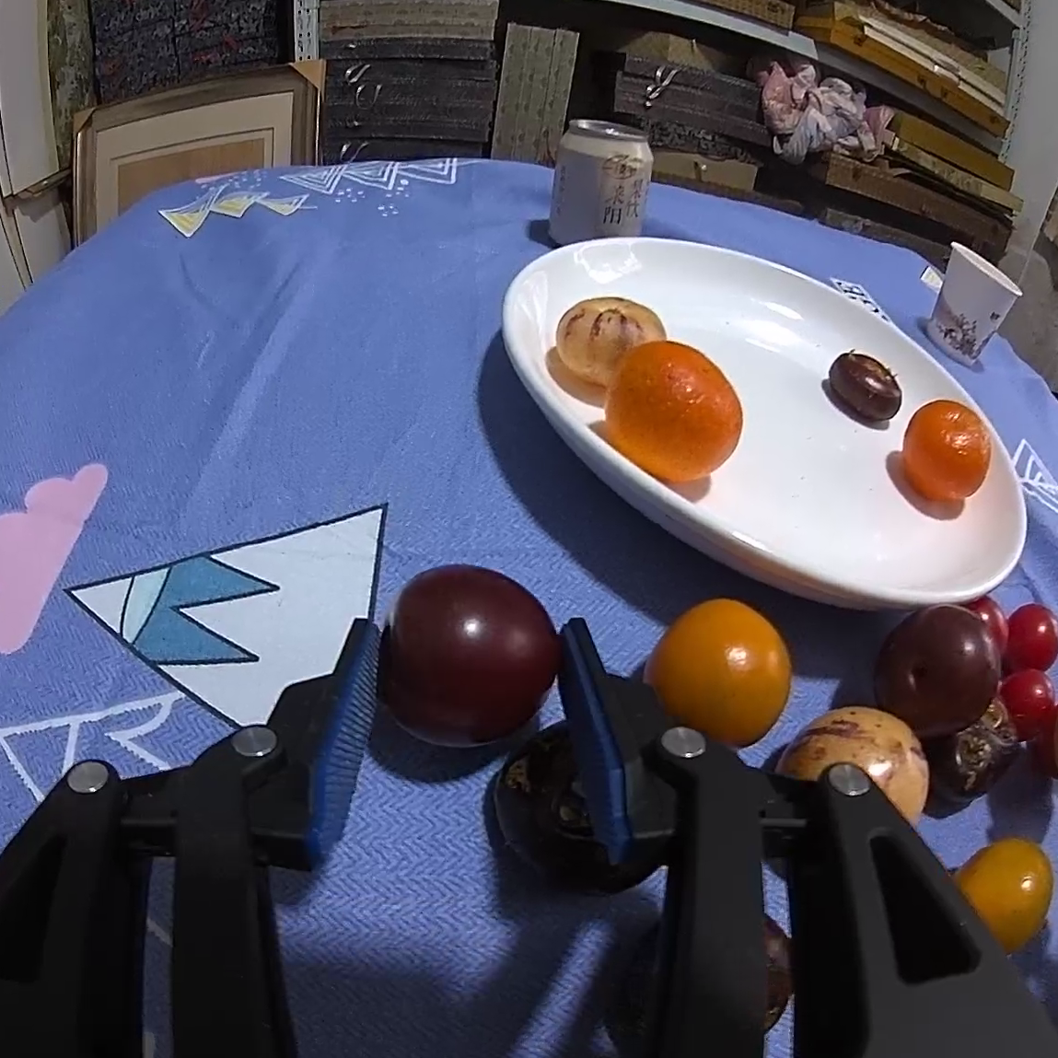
Along the camera's depth axis, the dark purple plum relative to the white plate at (798, 480) is closer.
The vertical direction in the picture that takes the white plate at (798, 480) to the dark purple plum is down.
To reach the white plate at (798, 480), the dark purple plum would have to move horizontally in the image, toward the right.
